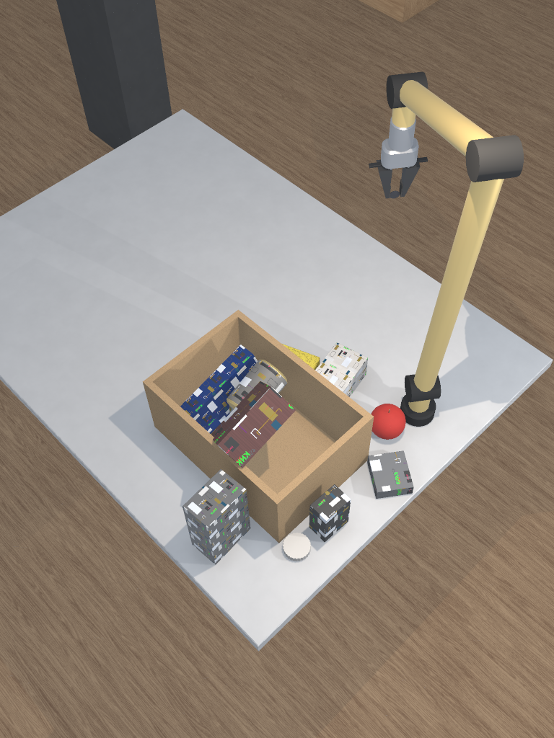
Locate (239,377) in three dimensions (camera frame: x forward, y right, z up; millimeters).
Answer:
(1647, -76, -17)

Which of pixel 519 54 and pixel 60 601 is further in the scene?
pixel 519 54

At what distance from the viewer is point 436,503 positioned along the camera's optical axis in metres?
2.604

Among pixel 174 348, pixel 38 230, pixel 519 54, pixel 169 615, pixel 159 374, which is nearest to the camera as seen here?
pixel 159 374

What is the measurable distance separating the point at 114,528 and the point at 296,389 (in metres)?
1.116

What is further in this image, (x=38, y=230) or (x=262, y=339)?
(x=38, y=230)

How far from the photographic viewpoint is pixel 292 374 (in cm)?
169.2

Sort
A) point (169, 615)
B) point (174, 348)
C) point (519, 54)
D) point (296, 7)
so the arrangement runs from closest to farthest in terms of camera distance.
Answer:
1. point (174, 348)
2. point (169, 615)
3. point (519, 54)
4. point (296, 7)

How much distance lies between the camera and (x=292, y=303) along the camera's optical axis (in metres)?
1.961

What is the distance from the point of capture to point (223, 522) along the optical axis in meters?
1.487

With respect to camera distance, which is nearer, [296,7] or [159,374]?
[159,374]

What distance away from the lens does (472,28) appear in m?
4.127

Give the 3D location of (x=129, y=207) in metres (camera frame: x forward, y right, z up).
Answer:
(2.165, -0.389, 0.427)

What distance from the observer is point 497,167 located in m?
1.100

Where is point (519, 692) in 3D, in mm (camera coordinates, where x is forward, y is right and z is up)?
(2264, 667, -894)

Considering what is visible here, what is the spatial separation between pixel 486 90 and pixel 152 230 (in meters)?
2.352

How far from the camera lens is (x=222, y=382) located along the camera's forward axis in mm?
1627

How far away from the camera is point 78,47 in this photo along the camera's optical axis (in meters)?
3.308

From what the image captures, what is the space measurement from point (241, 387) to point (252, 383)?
2.5 centimetres

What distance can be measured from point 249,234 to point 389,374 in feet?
1.795

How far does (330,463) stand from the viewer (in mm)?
1546

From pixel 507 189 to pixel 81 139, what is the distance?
1.881 meters

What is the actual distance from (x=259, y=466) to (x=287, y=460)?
0.060m
